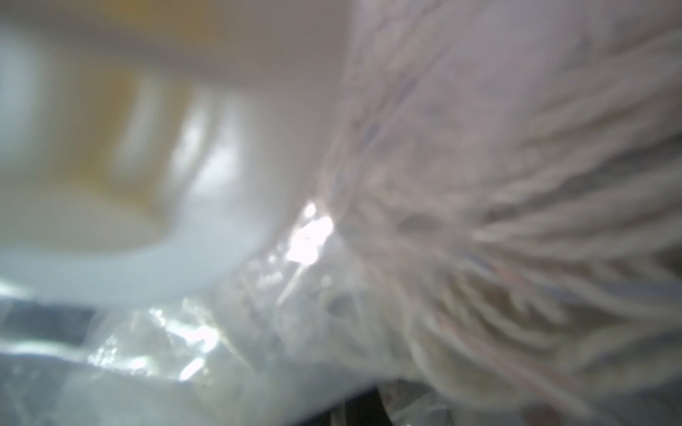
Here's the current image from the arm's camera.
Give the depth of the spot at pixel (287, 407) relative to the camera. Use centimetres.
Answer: 10 centimetres.
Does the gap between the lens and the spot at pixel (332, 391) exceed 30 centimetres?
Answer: No.
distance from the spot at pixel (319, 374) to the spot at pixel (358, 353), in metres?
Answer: 0.02 metres.
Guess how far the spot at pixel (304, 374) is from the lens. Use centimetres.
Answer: 9 centimetres.
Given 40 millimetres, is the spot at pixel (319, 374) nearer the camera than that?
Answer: No.
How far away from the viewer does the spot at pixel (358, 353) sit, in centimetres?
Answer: 9 centimetres.
